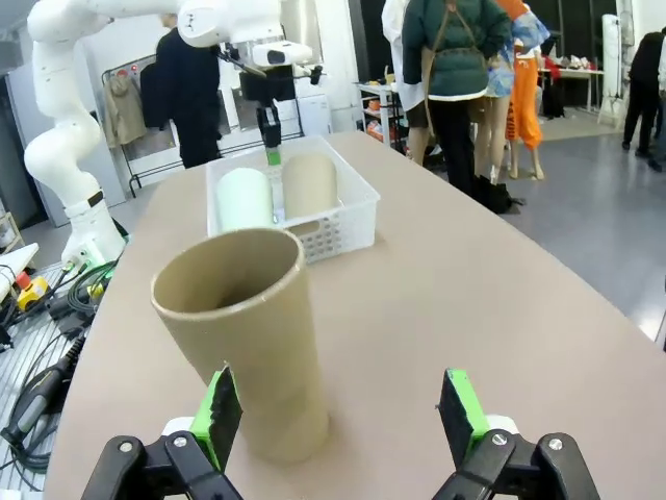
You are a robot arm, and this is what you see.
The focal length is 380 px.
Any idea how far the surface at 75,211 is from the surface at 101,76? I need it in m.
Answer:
3.375 m
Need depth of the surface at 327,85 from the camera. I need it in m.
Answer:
Roughly 3.780 m.
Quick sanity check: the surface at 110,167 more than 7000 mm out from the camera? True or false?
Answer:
False
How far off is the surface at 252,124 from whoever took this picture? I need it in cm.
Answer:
Approximately 364.3 cm.
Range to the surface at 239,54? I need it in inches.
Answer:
Estimated at 20.0 in.
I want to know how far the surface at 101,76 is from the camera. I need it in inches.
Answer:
The surface at 101,76 sits about 118.7 in away.
